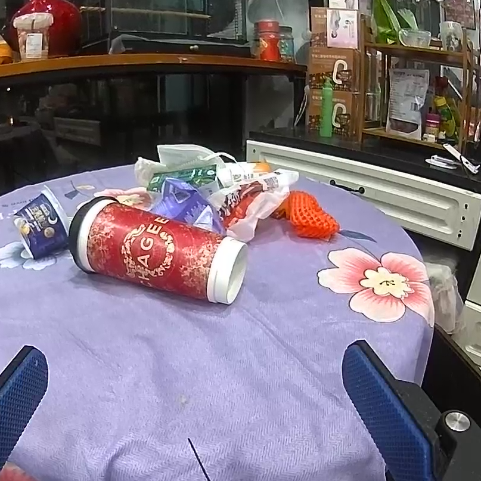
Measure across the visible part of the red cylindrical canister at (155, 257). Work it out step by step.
Actual size ~ 7.1 cm
Opposite edges: (148, 287), (166, 217)
Apparent size = sqrt((166 - 148)**2 + (287 - 217)**2) = 72 px
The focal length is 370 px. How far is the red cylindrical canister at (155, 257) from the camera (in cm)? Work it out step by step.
Distance from the camera = focal length * actual size / apparent size = 370 * 7.1 / 72 = 36.5 cm
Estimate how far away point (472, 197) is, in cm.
70.2
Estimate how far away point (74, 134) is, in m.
2.183
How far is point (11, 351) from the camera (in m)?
0.283
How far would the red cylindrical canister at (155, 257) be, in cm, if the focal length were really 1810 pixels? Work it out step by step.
Distance from the camera = focal length * actual size / apparent size = 1810 * 7.1 / 72 = 178.5 cm
